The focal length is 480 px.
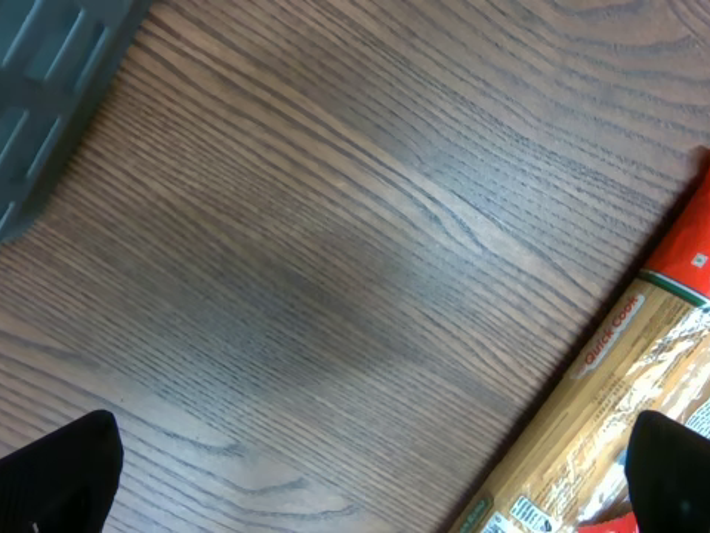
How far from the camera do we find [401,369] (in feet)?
0.791

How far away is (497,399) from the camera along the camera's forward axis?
245 mm

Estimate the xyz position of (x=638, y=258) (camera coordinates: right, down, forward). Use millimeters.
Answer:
(143, -4, 237)

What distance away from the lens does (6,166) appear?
18.9 centimetres

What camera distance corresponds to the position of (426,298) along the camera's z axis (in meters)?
0.236

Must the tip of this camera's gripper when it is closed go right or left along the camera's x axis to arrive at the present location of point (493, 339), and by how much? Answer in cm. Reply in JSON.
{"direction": "right", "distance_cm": 6.8}

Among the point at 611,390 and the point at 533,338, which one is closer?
the point at 611,390

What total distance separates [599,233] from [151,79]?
224mm

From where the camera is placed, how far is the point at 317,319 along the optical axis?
0.236 m

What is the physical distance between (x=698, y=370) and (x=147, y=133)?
27.6cm

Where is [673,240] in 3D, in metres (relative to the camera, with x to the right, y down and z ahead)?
(0.152, -0.012, 0.224)

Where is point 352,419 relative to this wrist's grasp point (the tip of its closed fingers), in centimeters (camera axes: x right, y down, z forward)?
(-0.3, 4.4, 14.9)

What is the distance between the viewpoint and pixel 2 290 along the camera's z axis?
0.754 ft

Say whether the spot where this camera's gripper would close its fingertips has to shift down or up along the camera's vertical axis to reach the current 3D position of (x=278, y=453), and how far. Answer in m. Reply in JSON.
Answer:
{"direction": "down", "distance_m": 0.062}

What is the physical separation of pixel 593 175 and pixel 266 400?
0.195 meters

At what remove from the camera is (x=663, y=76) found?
0.734 feet

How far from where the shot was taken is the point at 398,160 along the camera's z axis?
227 mm

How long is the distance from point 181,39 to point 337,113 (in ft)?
0.252

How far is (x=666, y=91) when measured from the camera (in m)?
0.225

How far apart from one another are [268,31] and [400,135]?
0.247ft

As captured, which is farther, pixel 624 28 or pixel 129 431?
pixel 129 431

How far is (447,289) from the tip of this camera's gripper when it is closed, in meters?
0.149

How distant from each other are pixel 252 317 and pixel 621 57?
0.216m

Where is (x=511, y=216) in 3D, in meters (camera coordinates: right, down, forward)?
(0.076, -0.024, 0.232)
